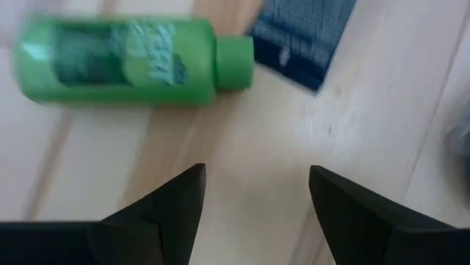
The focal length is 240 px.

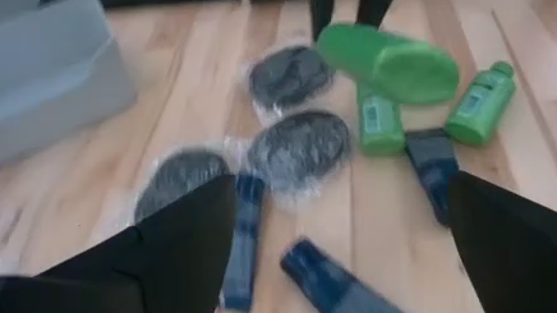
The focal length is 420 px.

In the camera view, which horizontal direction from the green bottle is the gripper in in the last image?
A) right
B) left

B) left

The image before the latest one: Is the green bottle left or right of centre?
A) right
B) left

B) left

